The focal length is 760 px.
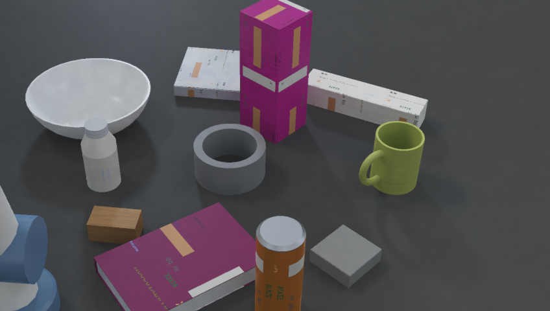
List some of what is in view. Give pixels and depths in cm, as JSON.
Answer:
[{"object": "bowl", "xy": [88, 95], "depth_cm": 120.3}, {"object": "can", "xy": [279, 264], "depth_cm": 79.8}, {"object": "box", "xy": [363, 100], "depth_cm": 116.6}]

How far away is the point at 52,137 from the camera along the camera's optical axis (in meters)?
1.134

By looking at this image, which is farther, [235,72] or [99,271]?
[235,72]

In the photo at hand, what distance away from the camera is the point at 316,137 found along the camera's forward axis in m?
1.150

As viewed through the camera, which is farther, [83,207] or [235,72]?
[235,72]

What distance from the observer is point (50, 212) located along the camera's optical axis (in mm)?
1009

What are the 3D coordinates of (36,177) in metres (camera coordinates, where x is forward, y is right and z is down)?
(1.062, -0.332, 0.031)

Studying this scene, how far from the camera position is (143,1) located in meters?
1.471

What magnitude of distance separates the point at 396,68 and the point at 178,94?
37.8cm

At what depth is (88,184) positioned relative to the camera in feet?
3.436

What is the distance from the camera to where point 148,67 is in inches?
50.75

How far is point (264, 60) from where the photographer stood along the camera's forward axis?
3.485ft

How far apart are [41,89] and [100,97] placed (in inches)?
3.60

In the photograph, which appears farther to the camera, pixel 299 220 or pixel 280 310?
pixel 299 220

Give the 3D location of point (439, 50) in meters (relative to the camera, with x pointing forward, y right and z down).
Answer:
(1.357, 0.293, -0.187)

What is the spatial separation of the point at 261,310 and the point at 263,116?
1.154ft

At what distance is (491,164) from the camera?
1111mm

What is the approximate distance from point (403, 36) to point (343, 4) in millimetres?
155
